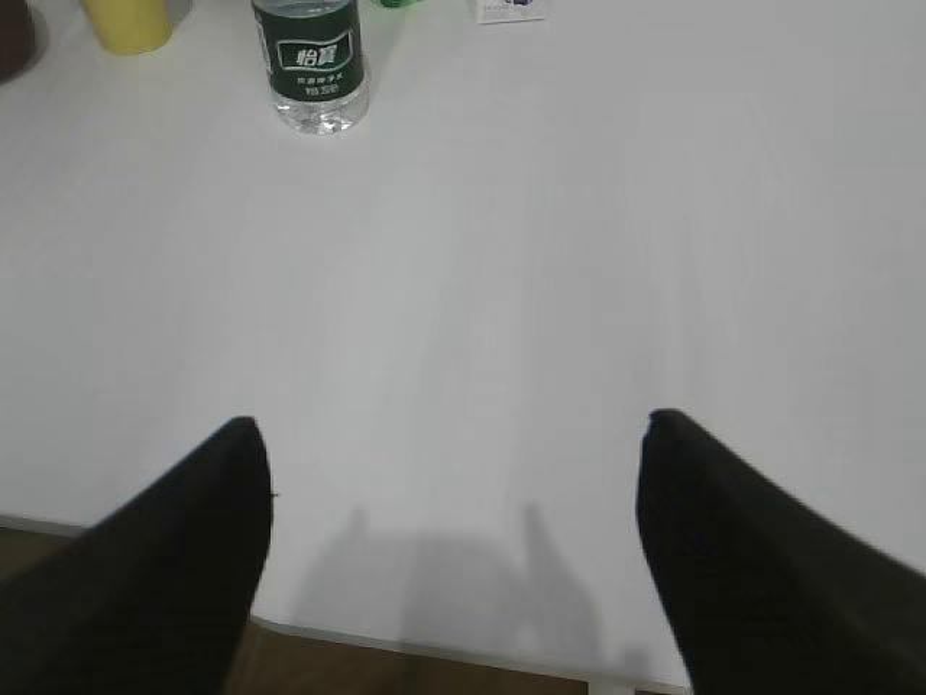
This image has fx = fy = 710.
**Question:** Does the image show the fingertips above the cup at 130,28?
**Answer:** No.

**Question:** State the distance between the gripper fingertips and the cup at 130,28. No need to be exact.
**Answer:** Around 0.43 m to the cup at 130,28.

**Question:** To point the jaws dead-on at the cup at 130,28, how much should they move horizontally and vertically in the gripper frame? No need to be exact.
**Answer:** Go 0.19 m to the left and 0.06 m up.

